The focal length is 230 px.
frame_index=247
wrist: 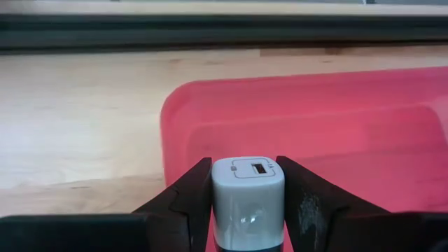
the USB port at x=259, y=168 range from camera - 4 inches
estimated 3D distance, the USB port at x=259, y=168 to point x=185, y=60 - 5 inches
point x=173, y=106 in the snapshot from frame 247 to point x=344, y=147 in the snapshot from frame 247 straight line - 6 inches
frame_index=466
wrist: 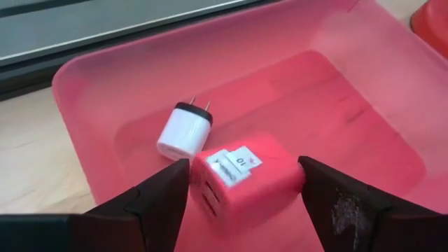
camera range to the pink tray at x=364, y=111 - 9 inches
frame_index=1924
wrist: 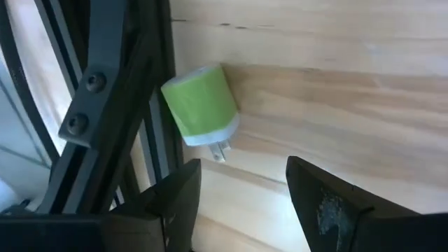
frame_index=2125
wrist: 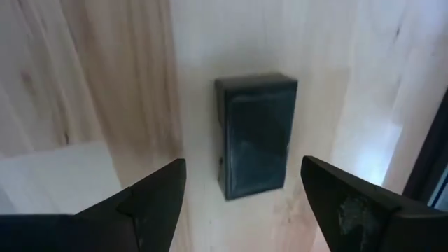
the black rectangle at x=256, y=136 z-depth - 4 inches
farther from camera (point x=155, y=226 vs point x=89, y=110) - point x=89, y=110
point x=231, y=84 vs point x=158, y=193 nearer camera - point x=158, y=193
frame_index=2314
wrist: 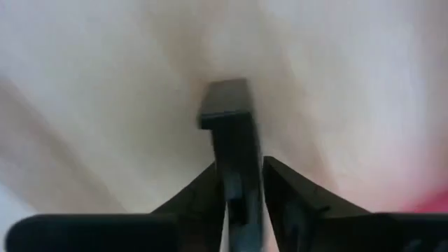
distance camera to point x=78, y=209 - 4 inches
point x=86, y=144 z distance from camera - 4 inches
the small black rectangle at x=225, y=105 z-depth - 3 inches
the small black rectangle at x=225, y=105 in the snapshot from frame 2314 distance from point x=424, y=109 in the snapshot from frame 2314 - 5 inches
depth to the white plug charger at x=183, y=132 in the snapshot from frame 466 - 6 inches
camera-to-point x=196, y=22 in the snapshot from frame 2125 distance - 4 inches
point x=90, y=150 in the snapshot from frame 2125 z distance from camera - 4 inches
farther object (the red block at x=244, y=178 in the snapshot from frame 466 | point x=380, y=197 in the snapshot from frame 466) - the red block at x=244, y=178 in the snapshot from frame 466
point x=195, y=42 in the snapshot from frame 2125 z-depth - 4 inches
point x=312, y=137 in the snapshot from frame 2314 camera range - 5 inches
